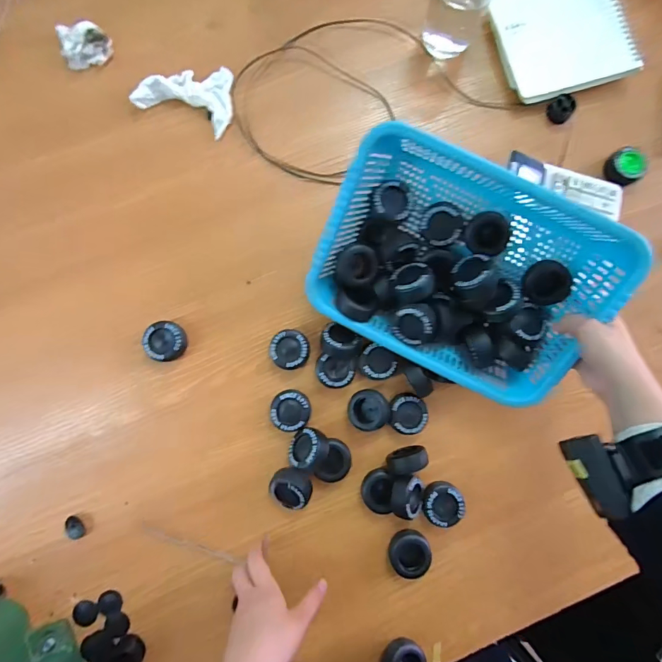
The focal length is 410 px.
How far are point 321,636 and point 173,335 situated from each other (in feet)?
1.32

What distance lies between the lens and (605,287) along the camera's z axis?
0.42 metres

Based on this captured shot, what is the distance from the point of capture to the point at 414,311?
45.8cm

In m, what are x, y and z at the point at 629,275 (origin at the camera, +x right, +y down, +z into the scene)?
(0.295, -0.055, 0.389)

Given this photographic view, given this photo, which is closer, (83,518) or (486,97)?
(83,518)

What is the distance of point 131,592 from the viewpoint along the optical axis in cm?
51.3

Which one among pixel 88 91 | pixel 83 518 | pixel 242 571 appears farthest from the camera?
pixel 88 91

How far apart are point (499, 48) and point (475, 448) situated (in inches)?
22.32

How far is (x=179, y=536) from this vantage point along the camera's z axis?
513mm

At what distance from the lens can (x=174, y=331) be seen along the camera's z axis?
50.9 cm

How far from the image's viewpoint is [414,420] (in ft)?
1.66

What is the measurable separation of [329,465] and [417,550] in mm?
149

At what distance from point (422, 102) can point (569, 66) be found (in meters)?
0.21

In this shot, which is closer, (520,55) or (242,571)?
(242,571)

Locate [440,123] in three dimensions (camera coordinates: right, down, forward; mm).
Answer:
(158, -298, 569)

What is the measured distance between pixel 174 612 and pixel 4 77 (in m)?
0.75

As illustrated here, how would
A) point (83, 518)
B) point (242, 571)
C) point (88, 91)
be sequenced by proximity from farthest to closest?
1. point (88, 91)
2. point (83, 518)
3. point (242, 571)

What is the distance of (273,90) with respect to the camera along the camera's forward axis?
0.56 metres

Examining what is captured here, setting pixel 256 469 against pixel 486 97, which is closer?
pixel 256 469

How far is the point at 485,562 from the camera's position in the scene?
530 mm

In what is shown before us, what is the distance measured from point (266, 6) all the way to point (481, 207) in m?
0.49

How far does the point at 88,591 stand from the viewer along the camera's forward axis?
512mm

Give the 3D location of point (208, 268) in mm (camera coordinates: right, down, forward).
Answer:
(-160, -83, 537)
